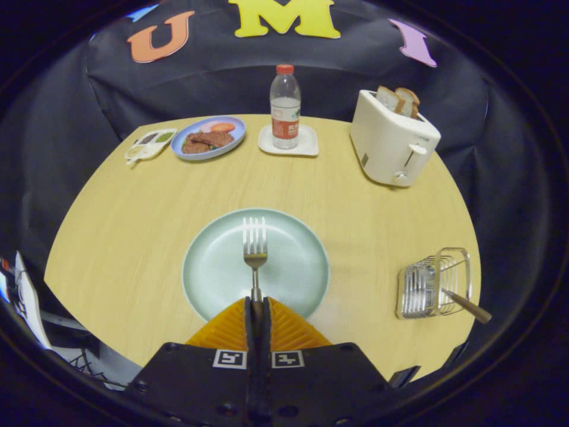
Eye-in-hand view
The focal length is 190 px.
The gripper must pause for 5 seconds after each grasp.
**Question:** Point 242,281 — depth? Give it in m.
**Answer:** About 0.245m

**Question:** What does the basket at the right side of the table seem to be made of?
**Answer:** Metal wire

**Question:** From where this photo was taken, how far away is the white toaster located at 391,142? Give it in m.
**Answer:** About 0.275m

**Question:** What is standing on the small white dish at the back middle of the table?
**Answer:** It is a clear plastic bottle with a red cap.

**Question:** If you measured straight from the wooden table located at 126,238 to the white toaster located at 391,142 with a ruler, what would you get? Give it in m.
**Answer:** About 0.535m

**Question:** Need depth of the pale green plate located at 215,266 from the camera. Give it in m.
**Answer:** About 0.254m

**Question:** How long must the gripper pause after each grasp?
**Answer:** It must pause for 5 seconds after each grasp.

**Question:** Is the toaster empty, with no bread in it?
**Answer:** No, bread is sticking out.

